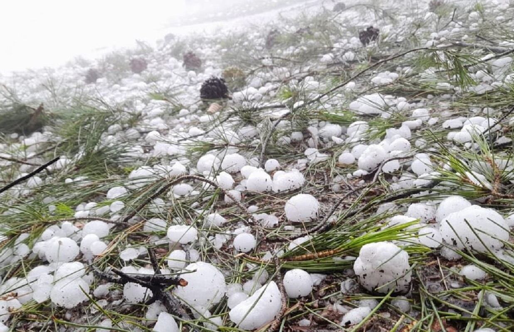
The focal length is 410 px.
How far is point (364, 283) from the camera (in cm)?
31.1
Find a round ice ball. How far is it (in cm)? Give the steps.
Pixel: (475, 229)
Endpoints: (440, 227), (508, 231)
Size in pixels = sqrt((508 - 440)^2 + (231 - 227)^2) = 68 px
Physical size: about 5.1 cm
Depth = focal length * physical size / size in pixels = 410 * 5.1 / 68 = 30.8 cm
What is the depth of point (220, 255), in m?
0.399
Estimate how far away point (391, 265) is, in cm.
29.5
